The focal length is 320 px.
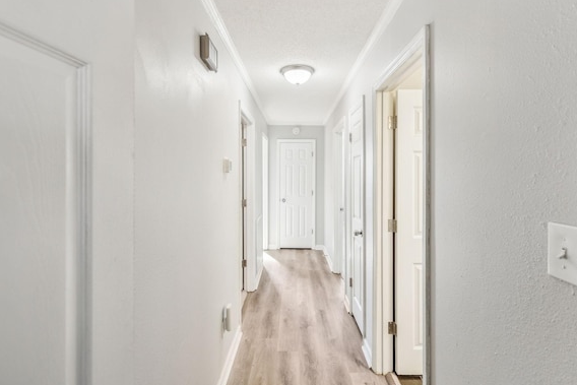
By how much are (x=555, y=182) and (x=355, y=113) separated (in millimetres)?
2294

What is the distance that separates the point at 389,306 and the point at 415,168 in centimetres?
96

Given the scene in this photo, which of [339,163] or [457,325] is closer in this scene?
[457,325]

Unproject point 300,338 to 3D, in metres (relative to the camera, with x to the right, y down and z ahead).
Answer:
(0.10, 1.24, 2.73)

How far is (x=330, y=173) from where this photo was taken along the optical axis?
5191 millimetres

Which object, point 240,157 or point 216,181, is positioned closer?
point 216,181

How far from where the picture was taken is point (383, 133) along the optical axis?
216 centimetres

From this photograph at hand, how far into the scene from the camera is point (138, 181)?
3.37 feet

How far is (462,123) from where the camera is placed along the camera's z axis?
1.09 m

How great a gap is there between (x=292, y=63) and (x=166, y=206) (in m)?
2.03

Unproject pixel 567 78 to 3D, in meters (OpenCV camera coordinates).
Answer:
(0.59, -0.24, 0.67)

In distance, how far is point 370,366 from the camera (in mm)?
2297

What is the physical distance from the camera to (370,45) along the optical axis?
2290 millimetres

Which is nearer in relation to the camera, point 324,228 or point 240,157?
point 240,157

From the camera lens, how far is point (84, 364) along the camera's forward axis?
0.49 metres

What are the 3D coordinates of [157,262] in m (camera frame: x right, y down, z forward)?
(-0.48, 0.26, 1.17)

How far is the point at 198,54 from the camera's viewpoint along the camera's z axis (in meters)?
1.60

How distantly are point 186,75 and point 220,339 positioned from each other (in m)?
1.64

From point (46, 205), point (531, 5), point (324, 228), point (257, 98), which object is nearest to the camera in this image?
point (46, 205)

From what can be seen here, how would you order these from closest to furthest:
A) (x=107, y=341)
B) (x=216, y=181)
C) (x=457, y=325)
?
(x=107, y=341), (x=457, y=325), (x=216, y=181)

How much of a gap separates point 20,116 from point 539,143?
3.22 ft

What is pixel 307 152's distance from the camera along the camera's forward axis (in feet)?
19.0

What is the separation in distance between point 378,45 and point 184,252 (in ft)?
5.88
